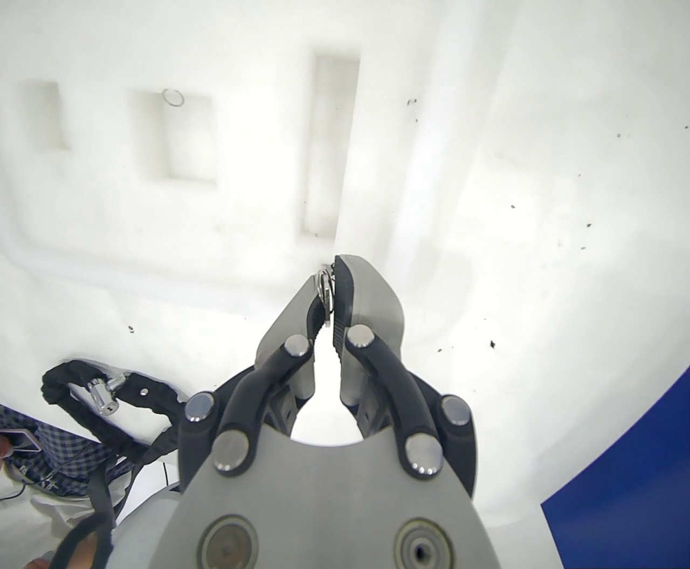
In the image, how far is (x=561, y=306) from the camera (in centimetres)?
18.6

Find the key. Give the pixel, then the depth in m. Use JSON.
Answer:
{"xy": [326, 294], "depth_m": 0.118}

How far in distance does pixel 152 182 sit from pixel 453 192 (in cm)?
18.6

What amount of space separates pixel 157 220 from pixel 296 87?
118 mm

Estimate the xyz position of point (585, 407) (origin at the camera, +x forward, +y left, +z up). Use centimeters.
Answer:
(22.8, -24.1, -13.1)

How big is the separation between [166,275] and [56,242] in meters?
0.088

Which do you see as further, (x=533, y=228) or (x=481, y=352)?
(x=481, y=352)

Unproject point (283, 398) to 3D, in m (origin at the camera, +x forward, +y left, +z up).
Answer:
(0.076, 0.016, -0.038)

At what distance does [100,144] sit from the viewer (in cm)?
14.5

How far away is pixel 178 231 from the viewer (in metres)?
0.164

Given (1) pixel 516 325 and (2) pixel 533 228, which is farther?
(1) pixel 516 325

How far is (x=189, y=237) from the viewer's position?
16.5 cm

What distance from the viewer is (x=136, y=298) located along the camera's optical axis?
0.237 metres

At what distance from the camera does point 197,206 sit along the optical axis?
0.511ft

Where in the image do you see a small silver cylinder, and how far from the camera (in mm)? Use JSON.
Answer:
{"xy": [104, 394], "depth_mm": 270}

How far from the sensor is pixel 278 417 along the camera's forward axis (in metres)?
0.074

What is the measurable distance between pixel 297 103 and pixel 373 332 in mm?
115

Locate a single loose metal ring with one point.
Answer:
(172, 98)

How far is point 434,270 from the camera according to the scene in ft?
0.615

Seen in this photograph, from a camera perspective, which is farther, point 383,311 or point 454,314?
point 454,314
